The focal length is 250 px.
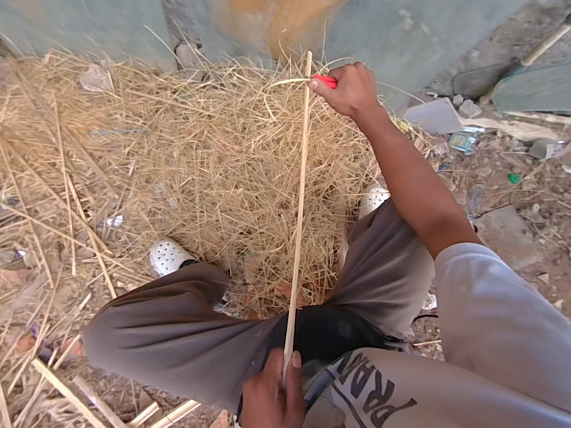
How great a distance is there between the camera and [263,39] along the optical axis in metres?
0.919

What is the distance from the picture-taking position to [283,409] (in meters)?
0.294

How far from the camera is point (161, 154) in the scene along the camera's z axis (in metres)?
0.938

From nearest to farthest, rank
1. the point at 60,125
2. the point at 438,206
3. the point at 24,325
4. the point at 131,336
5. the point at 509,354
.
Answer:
1. the point at 509,354
2. the point at 438,206
3. the point at 131,336
4. the point at 24,325
5. the point at 60,125

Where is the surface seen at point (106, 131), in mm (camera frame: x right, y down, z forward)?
(-668, -307, 929)

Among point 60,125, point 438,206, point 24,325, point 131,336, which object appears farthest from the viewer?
point 60,125

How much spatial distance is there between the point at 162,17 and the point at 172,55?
126mm

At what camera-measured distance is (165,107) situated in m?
0.961

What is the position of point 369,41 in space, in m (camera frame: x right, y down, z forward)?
(0.271, -0.556, 0.806)

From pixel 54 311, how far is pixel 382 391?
1.003m

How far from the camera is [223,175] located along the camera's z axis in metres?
0.892

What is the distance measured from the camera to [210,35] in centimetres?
93.4

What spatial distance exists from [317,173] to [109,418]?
933 mm

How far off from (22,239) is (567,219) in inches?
76.08

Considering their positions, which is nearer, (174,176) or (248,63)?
(174,176)

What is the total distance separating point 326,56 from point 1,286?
1.319 m

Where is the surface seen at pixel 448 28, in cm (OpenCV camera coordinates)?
(45.3, -51.5, 69.4)

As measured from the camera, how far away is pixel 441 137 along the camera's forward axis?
0.990 m

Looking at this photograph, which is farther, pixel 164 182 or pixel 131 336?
pixel 164 182

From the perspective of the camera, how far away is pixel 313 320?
0.473 m

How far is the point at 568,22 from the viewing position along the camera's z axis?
0.671m

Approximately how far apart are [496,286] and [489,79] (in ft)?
3.090
